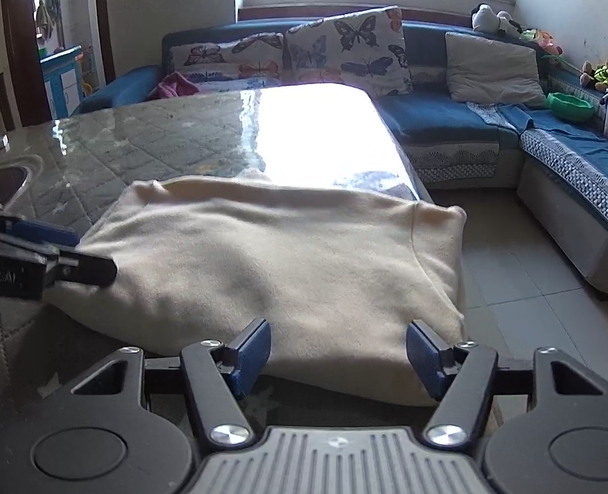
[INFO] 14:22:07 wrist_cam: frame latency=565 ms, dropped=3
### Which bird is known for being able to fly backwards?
The hummingbird is known for flying backwards.

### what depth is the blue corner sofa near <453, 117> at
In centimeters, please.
143.4 cm

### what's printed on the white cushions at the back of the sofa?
Butterflies

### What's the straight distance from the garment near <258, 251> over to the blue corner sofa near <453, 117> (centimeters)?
149.3 cm

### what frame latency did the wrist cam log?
The log shows a frame latency of 565 ms.

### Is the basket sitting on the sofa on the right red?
No, it's green.

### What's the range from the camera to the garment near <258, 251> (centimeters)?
22.3 cm

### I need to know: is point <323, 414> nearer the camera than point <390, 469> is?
no

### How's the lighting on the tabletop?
Bright light from behind leaves a blown-out white glare on the far part of the table.

